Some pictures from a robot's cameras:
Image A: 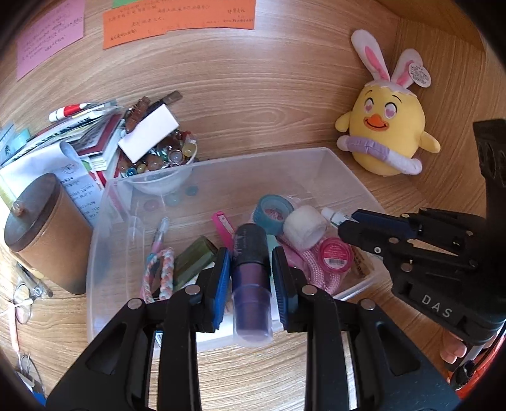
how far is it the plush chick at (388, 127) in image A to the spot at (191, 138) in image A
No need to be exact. ~12 inches
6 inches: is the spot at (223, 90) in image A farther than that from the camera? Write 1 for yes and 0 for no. 1
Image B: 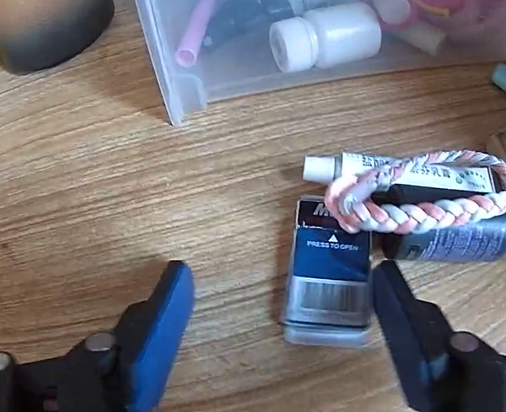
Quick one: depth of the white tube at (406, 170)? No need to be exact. ~5 inches
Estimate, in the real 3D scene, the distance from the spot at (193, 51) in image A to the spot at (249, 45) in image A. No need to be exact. ~3 inches
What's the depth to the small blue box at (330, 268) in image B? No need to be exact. ~5 inches
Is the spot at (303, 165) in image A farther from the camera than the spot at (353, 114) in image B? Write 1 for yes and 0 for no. 1
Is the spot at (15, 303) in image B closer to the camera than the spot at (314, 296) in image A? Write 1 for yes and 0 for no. 0
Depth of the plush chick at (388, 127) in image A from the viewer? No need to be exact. ~9 inches
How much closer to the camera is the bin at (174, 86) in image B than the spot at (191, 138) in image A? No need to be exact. 3 inches
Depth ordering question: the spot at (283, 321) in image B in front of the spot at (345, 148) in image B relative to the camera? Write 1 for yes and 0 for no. 1
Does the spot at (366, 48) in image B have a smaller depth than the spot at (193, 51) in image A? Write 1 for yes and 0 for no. 1
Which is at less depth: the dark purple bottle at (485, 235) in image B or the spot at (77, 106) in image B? the dark purple bottle at (485, 235) in image B
